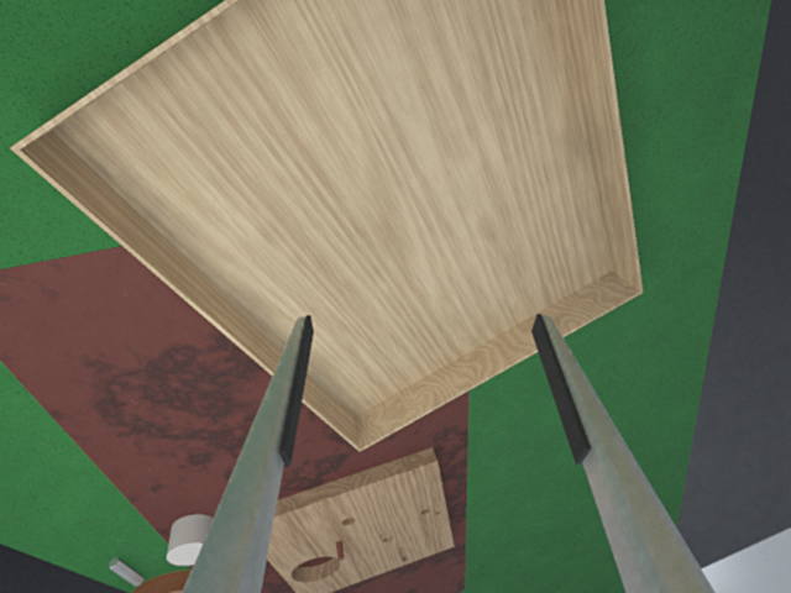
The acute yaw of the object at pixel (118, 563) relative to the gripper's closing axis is 81 deg.
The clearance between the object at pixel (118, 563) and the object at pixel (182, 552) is 5 cm.
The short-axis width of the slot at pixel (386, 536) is 1 cm.
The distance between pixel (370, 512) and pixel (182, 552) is 16 cm.
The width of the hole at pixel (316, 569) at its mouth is 5 cm.
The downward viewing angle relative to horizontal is 52 deg.
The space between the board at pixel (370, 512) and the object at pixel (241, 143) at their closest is 8 cm.
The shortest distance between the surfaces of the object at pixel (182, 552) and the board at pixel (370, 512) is 2 cm.
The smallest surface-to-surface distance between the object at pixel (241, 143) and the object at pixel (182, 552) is 16 cm.
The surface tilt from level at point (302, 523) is 0 deg.
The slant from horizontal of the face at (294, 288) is 0 deg.
